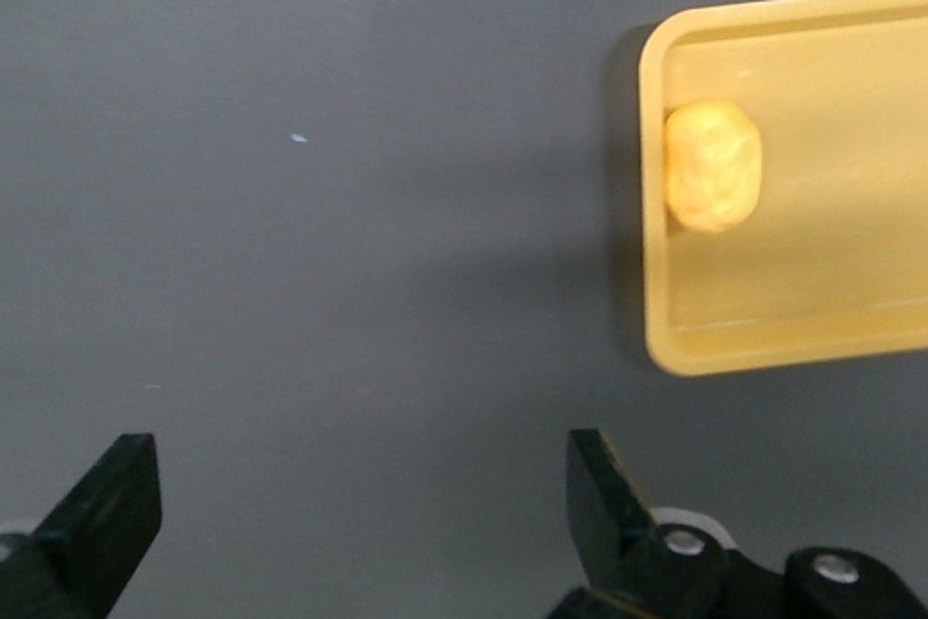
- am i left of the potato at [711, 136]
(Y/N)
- Y
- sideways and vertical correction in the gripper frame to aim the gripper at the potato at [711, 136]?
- right 8.3 in, up 3.4 in
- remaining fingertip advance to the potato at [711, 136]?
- about 12.1 in
